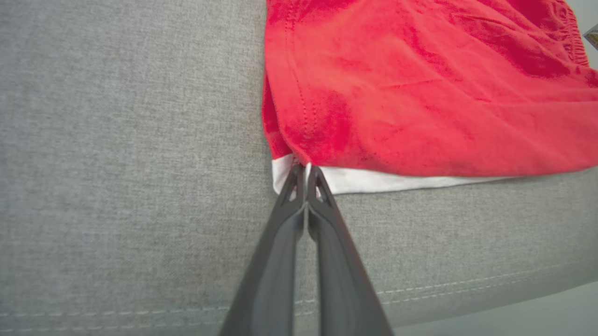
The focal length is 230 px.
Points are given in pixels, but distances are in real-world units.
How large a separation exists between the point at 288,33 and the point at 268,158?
0.075m

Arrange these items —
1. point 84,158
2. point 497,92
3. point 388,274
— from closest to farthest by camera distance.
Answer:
1. point 84,158
2. point 388,274
3. point 497,92

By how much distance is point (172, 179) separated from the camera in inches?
3.71

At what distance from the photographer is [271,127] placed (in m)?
0.109

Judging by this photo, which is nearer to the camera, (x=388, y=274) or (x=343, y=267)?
(x=343, y=267)

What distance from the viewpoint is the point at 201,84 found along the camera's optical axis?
0.109 metres

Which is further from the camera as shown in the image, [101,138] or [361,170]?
[361,170]

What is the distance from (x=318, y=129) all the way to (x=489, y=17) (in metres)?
0.203

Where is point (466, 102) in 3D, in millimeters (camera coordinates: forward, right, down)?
(140, 106, -36)

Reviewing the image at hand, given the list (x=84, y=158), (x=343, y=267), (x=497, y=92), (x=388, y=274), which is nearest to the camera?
(x=343, y=267)

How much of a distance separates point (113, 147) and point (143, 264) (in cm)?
4.9

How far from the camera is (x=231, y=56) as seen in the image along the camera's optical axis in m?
0.119

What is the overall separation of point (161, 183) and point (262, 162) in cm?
4.3

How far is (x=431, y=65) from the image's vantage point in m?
0.149

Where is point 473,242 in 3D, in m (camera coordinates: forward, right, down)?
(0.129, 0.102, 0.048)

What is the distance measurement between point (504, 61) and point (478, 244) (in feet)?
0.527

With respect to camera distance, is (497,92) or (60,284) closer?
(60,284)

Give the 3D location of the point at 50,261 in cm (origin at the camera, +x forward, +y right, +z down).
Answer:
(7.8, -9.1, 3.7)

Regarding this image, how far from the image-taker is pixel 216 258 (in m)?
0.093

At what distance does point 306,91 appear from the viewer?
0.113m

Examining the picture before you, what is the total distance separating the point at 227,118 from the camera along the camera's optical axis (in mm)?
107

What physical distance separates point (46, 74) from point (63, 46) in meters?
0.016

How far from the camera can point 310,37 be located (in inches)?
5.24
